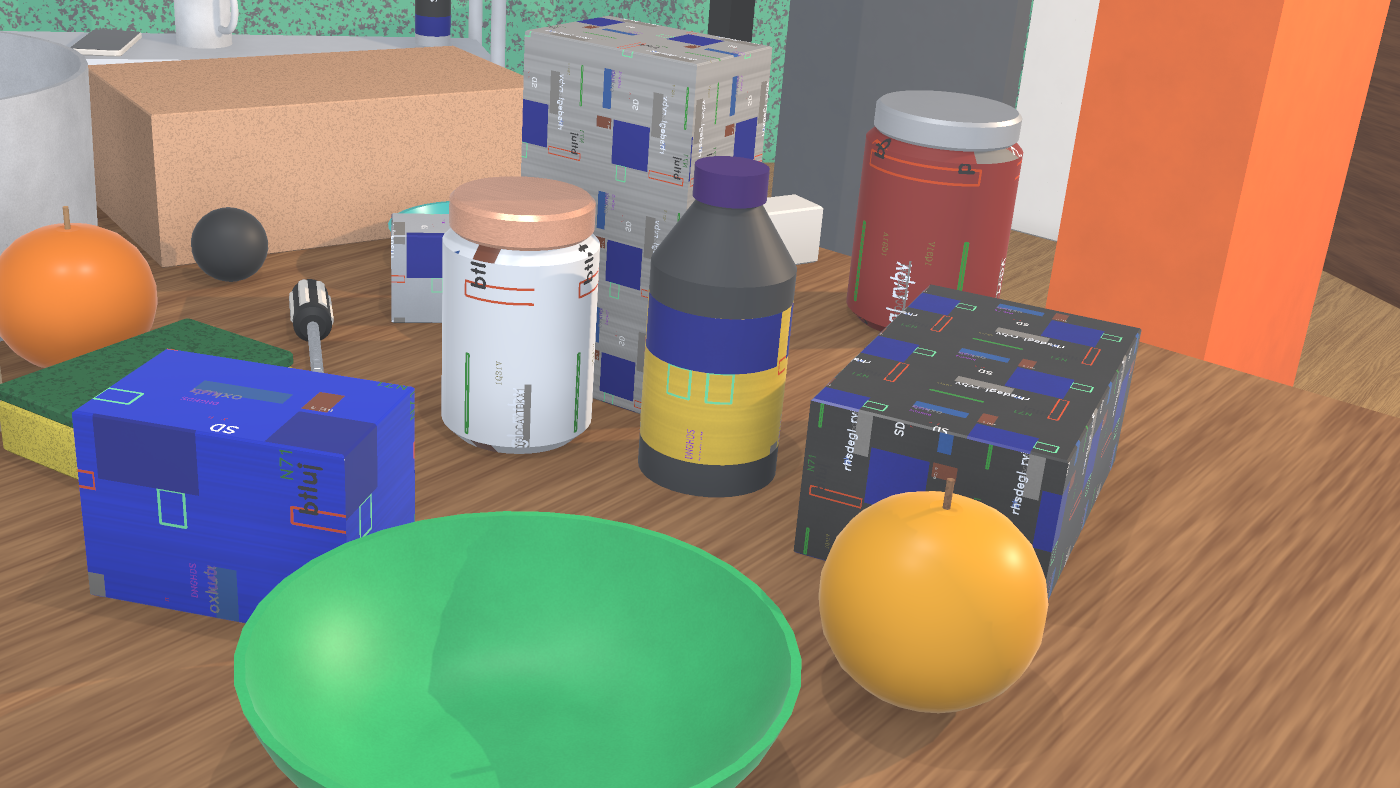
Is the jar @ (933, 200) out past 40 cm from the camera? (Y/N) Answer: Y
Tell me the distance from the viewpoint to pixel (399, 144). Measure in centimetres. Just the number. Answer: 88.1
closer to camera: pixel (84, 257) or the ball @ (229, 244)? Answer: pixel (84, 257)
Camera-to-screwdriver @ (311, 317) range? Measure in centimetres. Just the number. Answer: 73.5
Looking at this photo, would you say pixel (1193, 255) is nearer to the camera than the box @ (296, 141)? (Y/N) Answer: N
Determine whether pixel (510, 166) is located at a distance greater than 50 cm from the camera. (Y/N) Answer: Y
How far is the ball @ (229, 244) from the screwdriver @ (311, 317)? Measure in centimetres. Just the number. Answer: 9.0
